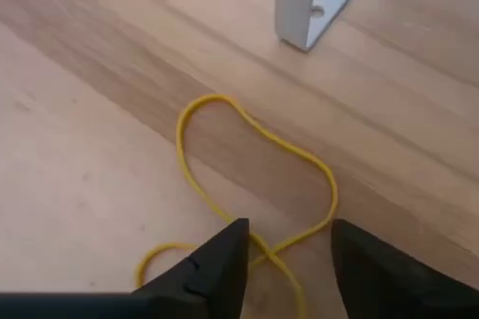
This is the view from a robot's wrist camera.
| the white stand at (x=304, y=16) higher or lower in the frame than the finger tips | higher |
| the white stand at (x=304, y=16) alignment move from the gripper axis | right: 0.004 m / up: 0.071 m |
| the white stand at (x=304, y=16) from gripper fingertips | 0.079 m |
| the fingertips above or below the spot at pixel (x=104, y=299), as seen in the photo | above |
